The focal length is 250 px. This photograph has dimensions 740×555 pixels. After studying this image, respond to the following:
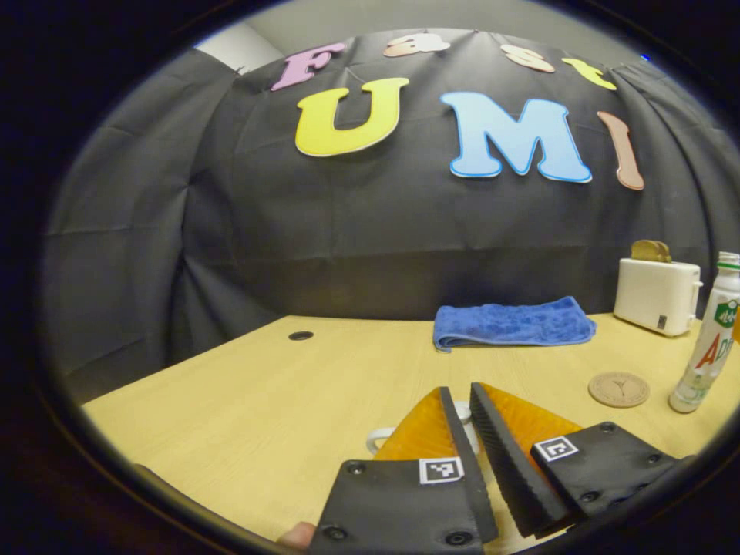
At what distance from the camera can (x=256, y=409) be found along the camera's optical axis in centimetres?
23.6

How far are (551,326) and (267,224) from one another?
75.6 centimetres

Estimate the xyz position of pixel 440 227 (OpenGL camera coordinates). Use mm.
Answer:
(161, 134, -535)

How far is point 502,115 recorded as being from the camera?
437mm

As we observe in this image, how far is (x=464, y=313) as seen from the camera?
51.1 cm

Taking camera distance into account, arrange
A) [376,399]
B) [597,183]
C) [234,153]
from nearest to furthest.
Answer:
[376,399]
[597,183]
[234,153]

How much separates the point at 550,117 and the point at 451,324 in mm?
690

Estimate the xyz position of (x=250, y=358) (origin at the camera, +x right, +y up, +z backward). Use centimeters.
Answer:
(-22.8, -16.7, -39.2)

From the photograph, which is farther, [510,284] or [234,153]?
[234,153]

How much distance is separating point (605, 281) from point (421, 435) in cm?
67.7

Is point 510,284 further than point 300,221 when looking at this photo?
No

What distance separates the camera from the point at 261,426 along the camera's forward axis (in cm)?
20.4

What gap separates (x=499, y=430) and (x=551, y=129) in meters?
0.737

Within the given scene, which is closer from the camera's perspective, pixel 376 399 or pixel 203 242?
pixel 376 399

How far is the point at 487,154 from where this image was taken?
1.544ft

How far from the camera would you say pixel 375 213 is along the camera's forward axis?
1.883 ft

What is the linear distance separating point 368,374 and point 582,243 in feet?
1.933

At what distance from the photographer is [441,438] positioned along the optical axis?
0.249 feet

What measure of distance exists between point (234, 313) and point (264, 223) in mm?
353

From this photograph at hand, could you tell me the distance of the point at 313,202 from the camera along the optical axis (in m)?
0.610

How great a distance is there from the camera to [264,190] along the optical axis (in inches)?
25.00

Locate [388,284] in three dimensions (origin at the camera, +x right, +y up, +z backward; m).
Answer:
(0.046, -0.020, -0.592)

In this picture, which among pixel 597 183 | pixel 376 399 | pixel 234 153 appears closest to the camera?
pixel 376 399
